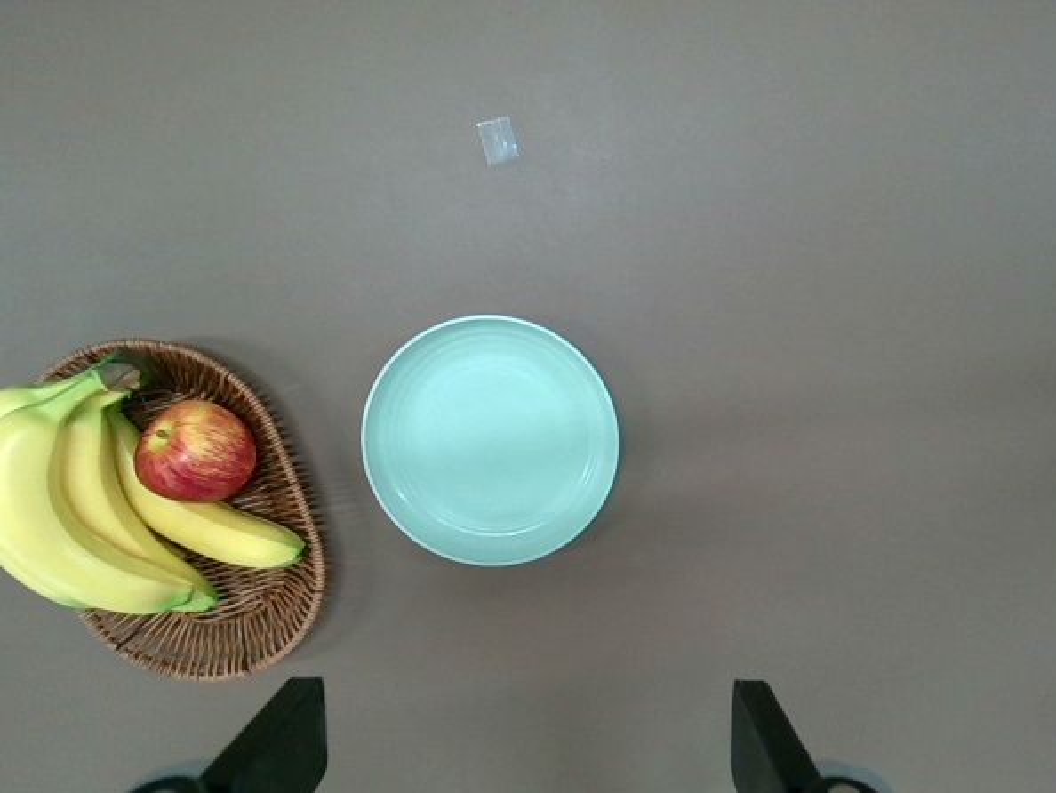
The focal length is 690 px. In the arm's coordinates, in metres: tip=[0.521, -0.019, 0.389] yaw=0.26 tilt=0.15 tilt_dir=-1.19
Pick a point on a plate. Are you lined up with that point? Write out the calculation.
Plate: pixel (491, 436)
Where the gripper would land: (551, 395)
Gap right in the image: about -0.048 m
Gap up in the image: about -0.032 m
Image right, in the arm's axes = (cos(yaw), sin(yaw)) = (cos(0.26), sin(0.26)) = (0.966, 0.257)
Image up, in the arm's axes = (-sin(yaw), cos(yaw)) = (-0.257, 0.966)
Move = gap right * image right + gap up * image up = -0.048 * (0.966, 0.257) + (-0.032) * (-0.257, 0.966) = (-0.038, -0.043) m
Target = tip + move = (0.521, -0.019) + (-0.038, -0.043) = (0.483, -0.062) m
Length of the move = sqrt((-0.038)^2 + (-0.043)^2) = 0.057 m
Lined up (within 0.02 m)? 0.057 >= 0.02, so no
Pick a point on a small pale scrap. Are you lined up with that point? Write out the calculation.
Small pale scrap: pixel (495, 132)
Where the gripper would land: (551, 395)
Gap right in the image: about -0.036 m
Gap up in the image: about 0.197 m
Image right, in the arm's axes = (cos(yaw), sin(yaw)) = (cos(0.26), sin(0.26)) = (0.966, 0.257)
Image up, in the arm's axes = (-sin(yaw), cos(yaw)) = (-0.257, 0.966)
Move = gap right * image right + gap up * image up = -0.036 * (0.966, 0.257) + 0.197 * (-0.257, 0.966) = (-0.085, 0.181) m
Target = tip + move = (0.521, -0.019) + (-0.085, 0.181) = (0.436, 0.162) m
Length of the move = sqrt((-0.085)^2 + 0.181^2) = 0.200 m
Lined up (within 0.02 m)? 0.200 >= 0.02, so no
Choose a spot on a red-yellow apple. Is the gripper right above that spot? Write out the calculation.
Red-yellow apple: pixel (196, 454)
Where the gripper would land: (551, 395)
Gap right in the image: about -0.247 m
Gap up in the image: about -0.022 m
Image right, in the arm's axes = (cos(yaw), sin(yaw)) = (cos(0.26), sin(0.26)) = (0.966, 0.257)
Image up, in the arm's axes = (-sin(yaw), cos(yaw)) = (-0.257, 0.966)
Move = gap right * image right + gap up * image up = -0.247 * (0.966, 0.257) + (-0.022) * (-0.257, 0.966) = (-0.233, -0.085) m
Target = tip + move = (0.521, -0.019) + (-0.233, -0.085) = (0.288, -0.104) m
Length of the move = sqrt((-0.233)^2 + (-0.085)^2) = 0.248 m
Lined up (within 0.02 m)? 0.248 >= 0.02, so no
